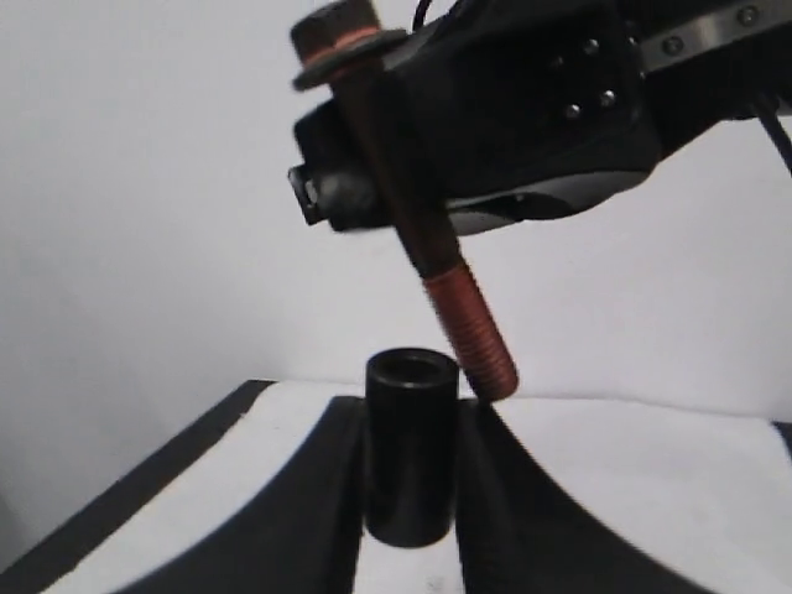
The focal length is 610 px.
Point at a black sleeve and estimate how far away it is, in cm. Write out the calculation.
Position in the image: (412, 446)
Opposite edges: (412, 348), (412, 548)
Apparent size = 548 − 348 = 200 px
True size ≈ 3.6 cm
Distance from the camera = focal length × true size / apparent size = 610 × 3.6 / 200 = 11.0 cm
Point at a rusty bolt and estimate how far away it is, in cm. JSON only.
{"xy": [415, 222], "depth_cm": 10.1}
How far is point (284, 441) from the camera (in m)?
0.68
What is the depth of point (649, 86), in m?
0.15
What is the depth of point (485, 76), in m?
0.12
